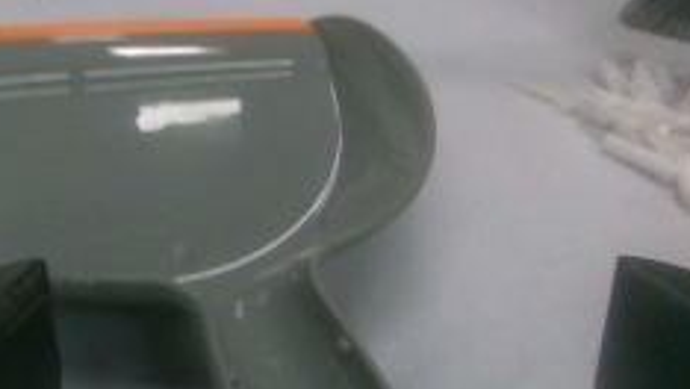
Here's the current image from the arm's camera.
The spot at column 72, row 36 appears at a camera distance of 221 mm.
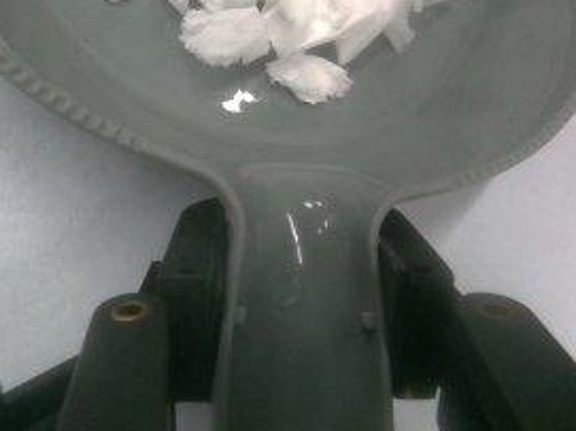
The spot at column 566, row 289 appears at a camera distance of 147 mm.
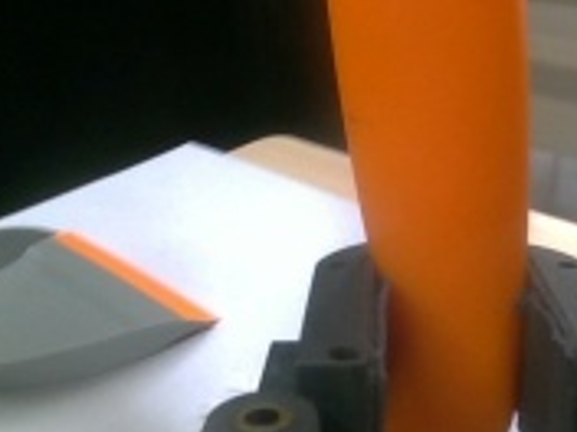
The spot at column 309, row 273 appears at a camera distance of 458 mm.
